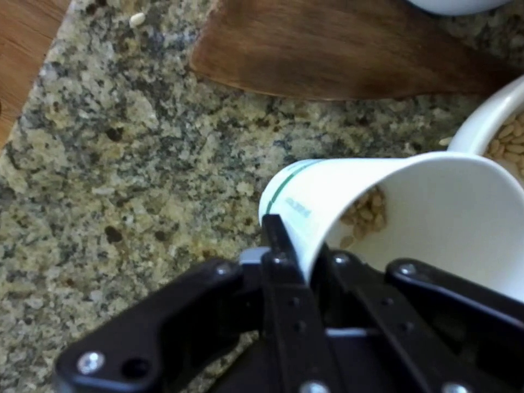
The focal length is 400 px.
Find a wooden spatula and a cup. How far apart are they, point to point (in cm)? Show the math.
Wooden spatula: at (314, 49), depth ≈ 21.5 cm
Cup: at (462, 225), depth ≈ 17.7 cm
Offset in the image plane ≈ 10.7 cm
Depth offset = 21.5 − 17.7 = 3.8 cm
Straight-line distance = √(offset in the image plane² + depth offset²) = √(10.7² + 3.8²) = 11.4 cm
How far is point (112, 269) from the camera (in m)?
0.254
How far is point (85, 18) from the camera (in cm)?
22.2
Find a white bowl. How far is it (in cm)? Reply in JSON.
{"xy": [474, 129], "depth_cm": 18.9}
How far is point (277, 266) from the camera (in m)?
0.123
